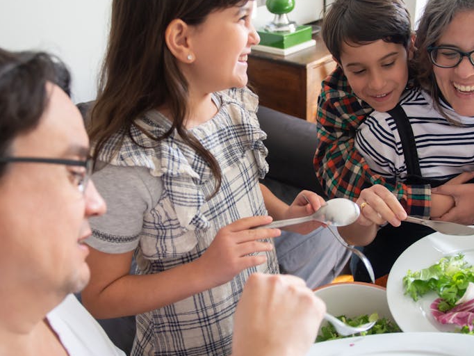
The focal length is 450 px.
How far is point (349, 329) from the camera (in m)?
0.803
